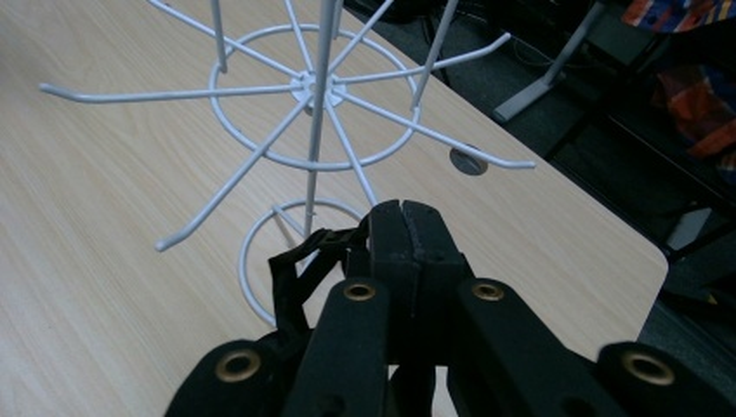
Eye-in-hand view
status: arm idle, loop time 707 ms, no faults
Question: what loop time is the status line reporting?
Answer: The reported loop time is 707 ms.

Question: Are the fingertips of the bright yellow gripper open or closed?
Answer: The gripper is black, not yellow, and its fingertips are closed together.

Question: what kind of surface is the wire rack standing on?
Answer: It's on a light wood-grain tabletop.

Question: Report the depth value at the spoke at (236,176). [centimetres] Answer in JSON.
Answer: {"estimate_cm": 14.4}

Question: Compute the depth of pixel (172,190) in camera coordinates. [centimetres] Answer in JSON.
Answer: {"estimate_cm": 36.6}

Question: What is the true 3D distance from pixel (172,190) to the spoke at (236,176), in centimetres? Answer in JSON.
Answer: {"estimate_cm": 26.2}

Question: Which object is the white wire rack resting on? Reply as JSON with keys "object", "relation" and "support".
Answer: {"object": "white wire rack", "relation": "on", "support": "table"}

